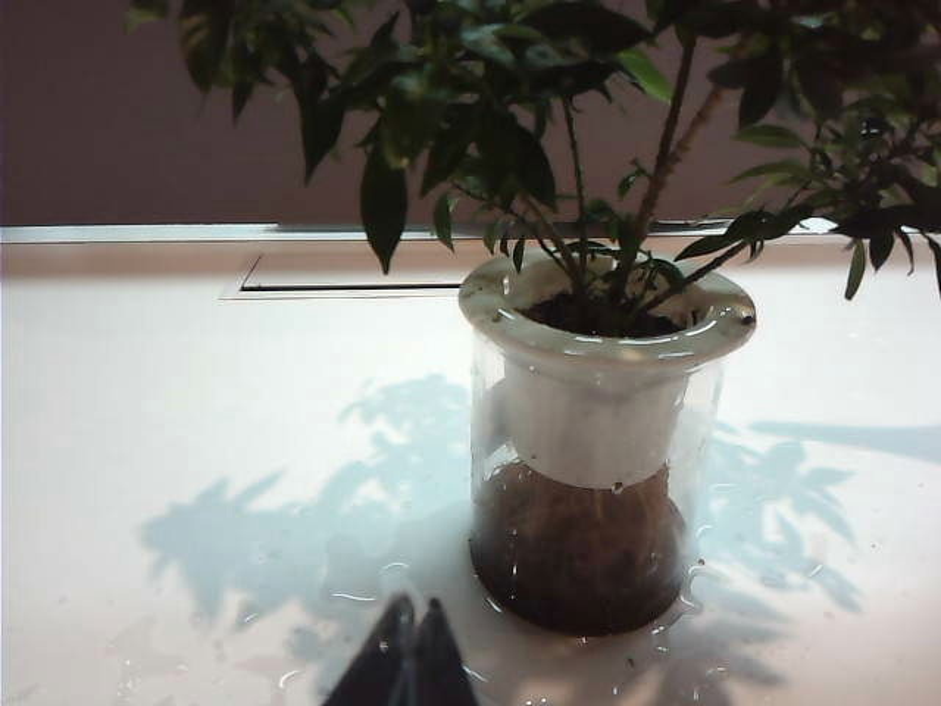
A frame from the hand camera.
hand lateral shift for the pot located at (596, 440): right by 5 cm
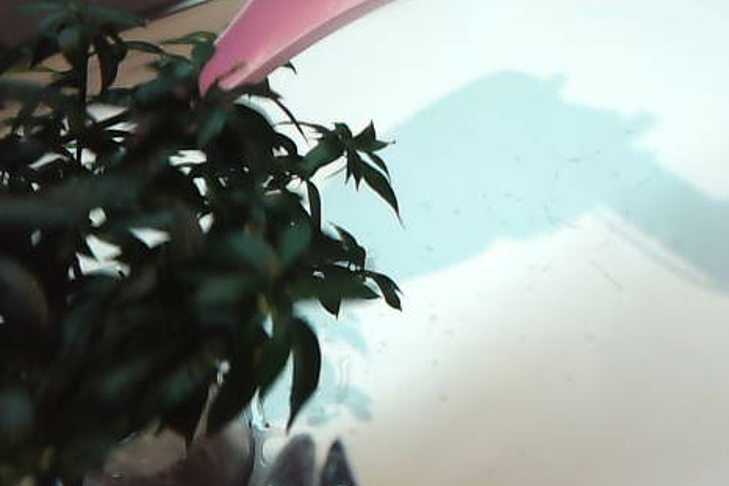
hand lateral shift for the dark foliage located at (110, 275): left by 8 cm
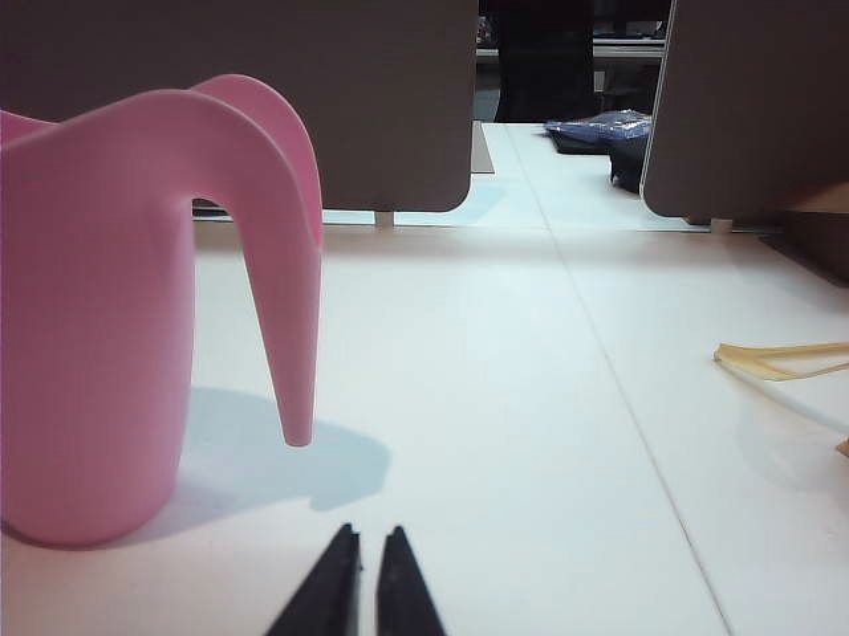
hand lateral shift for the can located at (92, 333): left by 13 cm
